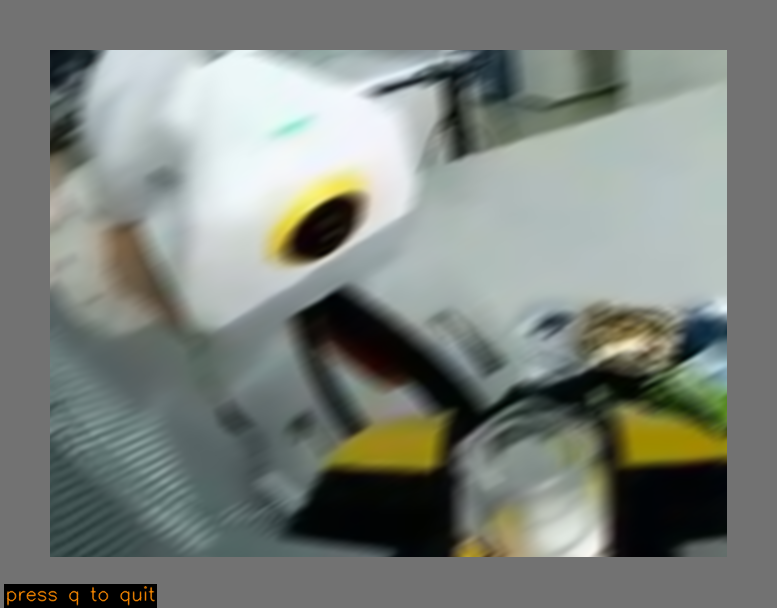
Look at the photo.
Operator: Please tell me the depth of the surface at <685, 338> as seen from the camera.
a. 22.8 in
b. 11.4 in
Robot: b. 11.4 in
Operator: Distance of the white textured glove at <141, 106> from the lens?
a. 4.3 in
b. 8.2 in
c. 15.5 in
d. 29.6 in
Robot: a. 4.3 in
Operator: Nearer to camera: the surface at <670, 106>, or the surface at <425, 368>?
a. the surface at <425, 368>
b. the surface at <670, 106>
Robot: a. the surface at <425, 368>
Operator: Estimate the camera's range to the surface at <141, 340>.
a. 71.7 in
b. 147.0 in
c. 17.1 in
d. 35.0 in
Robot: c. 17.1 in
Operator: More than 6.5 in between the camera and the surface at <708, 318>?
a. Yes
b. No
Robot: a. Yes
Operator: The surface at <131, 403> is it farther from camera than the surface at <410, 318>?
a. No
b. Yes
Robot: b. Yes
